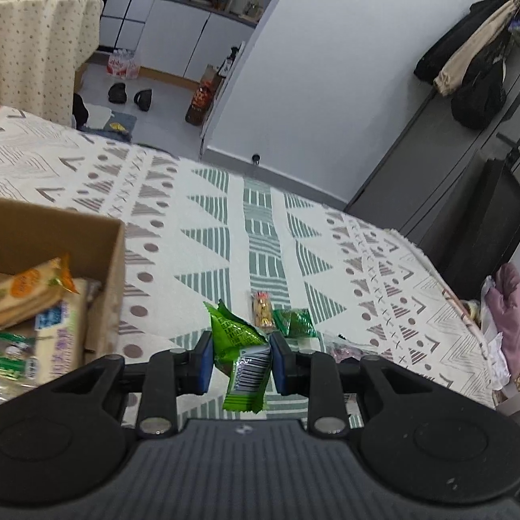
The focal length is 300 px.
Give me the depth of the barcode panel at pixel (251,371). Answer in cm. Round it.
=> 13
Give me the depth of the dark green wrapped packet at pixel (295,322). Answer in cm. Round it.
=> 33
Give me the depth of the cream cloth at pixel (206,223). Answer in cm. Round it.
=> 43
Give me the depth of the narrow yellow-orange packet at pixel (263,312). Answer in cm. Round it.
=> 35
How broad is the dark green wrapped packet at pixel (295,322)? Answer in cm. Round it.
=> 4
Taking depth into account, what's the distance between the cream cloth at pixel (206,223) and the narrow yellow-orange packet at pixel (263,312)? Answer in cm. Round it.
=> 17
